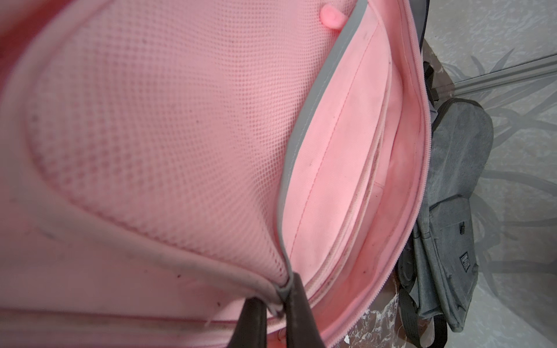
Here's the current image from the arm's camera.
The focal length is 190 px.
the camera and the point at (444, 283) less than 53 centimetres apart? yes
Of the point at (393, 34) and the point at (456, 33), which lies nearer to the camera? point at (393, 34)
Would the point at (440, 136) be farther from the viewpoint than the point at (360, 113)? yes
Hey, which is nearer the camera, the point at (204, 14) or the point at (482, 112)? point at (204, 14)
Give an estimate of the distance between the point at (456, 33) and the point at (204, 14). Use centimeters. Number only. 64.2
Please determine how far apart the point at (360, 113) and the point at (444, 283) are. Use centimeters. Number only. 41.8
